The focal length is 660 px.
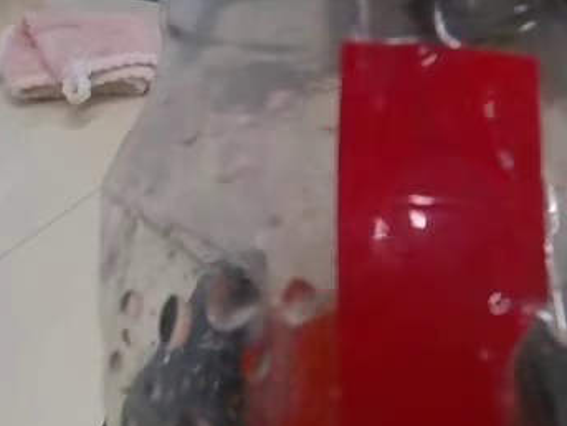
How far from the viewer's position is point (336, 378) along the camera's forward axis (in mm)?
65

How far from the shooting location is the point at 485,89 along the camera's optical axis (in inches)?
2.69

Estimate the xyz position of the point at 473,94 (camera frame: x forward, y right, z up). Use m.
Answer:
(0.068, 0.020, 0.012)

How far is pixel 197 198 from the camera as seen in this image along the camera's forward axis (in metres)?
0.116

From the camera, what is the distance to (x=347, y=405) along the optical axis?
0.065m

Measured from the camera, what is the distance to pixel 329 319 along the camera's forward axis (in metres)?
0.065

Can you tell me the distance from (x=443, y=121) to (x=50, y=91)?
48.9 centimetres

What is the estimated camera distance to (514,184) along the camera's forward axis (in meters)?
0.066

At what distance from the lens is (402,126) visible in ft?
0.223

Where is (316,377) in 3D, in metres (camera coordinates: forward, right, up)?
(0.065, 0.003, -0.017)

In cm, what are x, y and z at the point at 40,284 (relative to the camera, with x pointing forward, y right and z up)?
(32.9, -12.2, -3.6)

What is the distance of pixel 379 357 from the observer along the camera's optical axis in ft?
0.215

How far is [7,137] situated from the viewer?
46.5cm

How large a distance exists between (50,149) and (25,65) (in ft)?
0.336
